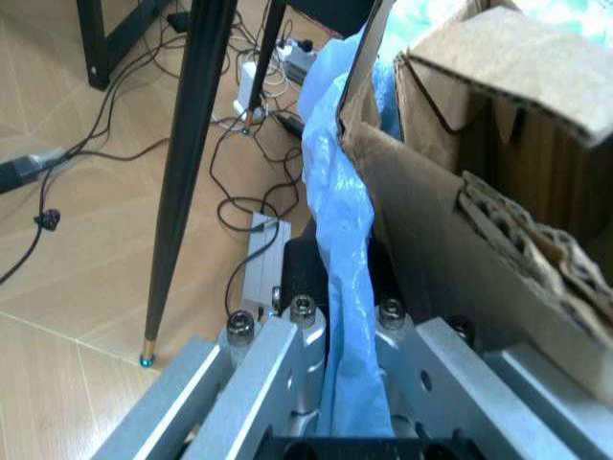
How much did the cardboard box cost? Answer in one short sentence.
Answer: The photo can't show what the box cost, so I can't tell.
Report the depth value at the table leg at 187,172. Report lengths in inches.
Answer: 17.2
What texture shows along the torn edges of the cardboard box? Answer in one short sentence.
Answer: The torn edges show wavy, corrugated layers.
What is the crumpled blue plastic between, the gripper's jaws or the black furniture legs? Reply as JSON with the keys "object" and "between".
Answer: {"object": "crumpled blue plastic", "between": "the gripper's jaws"}
